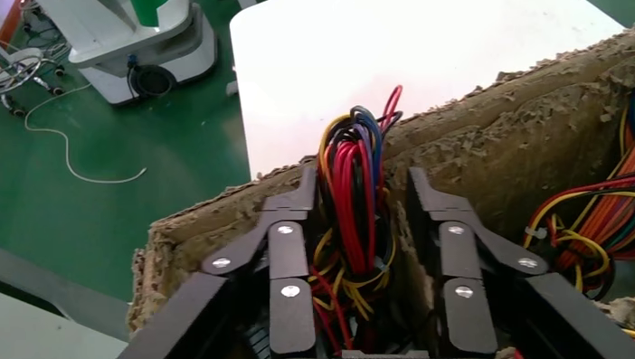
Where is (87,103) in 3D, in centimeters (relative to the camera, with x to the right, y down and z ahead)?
(-138.3, -45.9, 242.5)

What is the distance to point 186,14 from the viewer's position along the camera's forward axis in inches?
71.55

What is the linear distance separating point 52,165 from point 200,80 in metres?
0.909

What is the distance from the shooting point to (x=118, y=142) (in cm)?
205.2

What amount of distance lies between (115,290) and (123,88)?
1048mm

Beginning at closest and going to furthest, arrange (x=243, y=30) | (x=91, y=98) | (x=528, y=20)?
(x=528, y=20), (x=243, y=30), (x=91, y=98)

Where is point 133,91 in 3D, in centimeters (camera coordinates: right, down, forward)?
(-93.2, -44.7, 203.7)

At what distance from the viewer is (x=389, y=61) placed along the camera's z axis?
2.200ft

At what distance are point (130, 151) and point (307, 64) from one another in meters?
1.535

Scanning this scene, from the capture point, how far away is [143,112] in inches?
84.05

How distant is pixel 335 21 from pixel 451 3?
0.228m

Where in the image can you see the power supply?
[349, 222]

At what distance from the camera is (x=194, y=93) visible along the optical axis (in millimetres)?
2073

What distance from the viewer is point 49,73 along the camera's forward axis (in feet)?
8.941

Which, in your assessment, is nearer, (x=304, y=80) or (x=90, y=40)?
(x=304, y=80)

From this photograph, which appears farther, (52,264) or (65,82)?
(65,82)

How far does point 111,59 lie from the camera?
1.876m

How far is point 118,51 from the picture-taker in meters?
1.820

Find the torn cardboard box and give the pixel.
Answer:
(512, 124)
